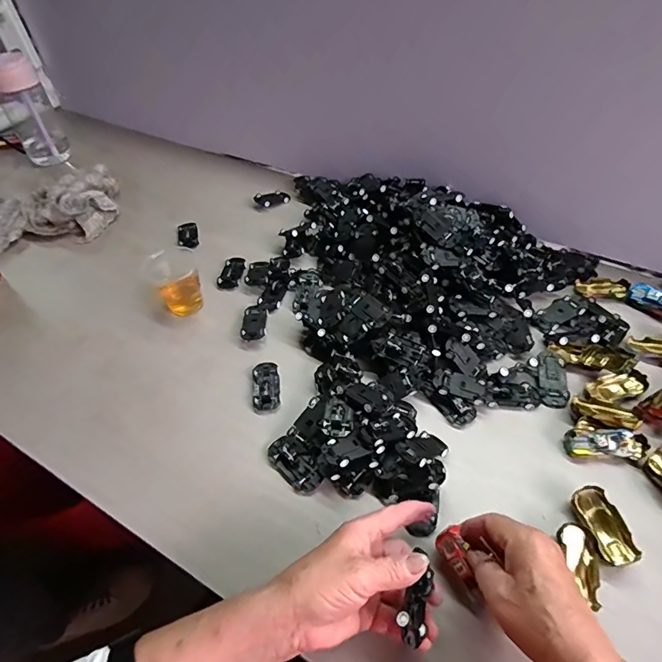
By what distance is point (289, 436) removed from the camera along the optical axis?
467 millimetres

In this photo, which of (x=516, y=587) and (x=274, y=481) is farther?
(x=274, y=481)

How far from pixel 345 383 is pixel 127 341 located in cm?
30.0

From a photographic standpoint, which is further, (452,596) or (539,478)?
(539,478)

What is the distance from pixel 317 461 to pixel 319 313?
0.642ft

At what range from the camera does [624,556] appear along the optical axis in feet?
1.24

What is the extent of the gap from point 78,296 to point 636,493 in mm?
714

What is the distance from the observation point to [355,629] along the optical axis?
33.7 centimetres

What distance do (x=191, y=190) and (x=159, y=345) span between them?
332 millimetres

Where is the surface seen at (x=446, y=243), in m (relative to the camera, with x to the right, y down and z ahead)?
(0.146, -0.111, 0.568)

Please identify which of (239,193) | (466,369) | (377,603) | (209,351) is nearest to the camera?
(377,603)

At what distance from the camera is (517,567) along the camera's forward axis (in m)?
0.31

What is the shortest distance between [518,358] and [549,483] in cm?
14.6

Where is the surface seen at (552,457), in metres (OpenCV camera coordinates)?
(0.223, 0.128, 0.454)

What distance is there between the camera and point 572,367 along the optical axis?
0.52m

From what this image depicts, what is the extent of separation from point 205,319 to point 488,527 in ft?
1.38

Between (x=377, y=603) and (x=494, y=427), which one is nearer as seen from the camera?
(x=377, y=603)

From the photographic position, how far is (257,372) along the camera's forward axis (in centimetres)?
52.8

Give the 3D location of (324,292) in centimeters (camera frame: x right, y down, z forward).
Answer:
(-0.8, -5.0, 59.1)

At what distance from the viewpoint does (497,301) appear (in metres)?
0.56

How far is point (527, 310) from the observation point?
1.785 ft

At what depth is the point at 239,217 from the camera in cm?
73.3

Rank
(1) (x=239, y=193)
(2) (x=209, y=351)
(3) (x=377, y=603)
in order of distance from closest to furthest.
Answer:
(3) (x=377, y=603)
(2) (x=209, y=351)
(1) (x=239, y=193)
